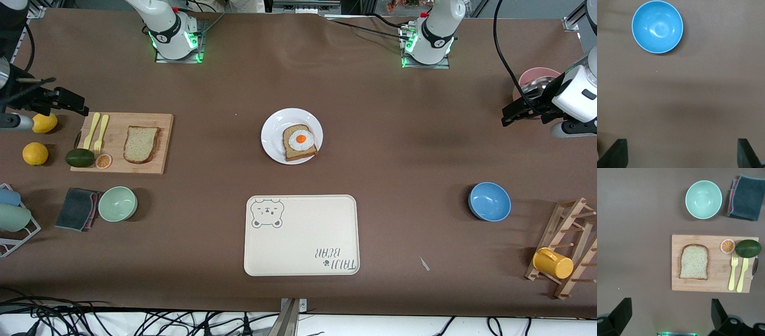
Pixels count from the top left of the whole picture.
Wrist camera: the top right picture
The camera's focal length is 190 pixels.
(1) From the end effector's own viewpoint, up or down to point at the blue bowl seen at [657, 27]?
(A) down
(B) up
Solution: (B)
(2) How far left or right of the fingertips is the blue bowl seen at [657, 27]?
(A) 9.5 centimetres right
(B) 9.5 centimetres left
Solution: (B)
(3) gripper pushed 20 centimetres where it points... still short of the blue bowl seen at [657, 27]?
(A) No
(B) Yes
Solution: (B)
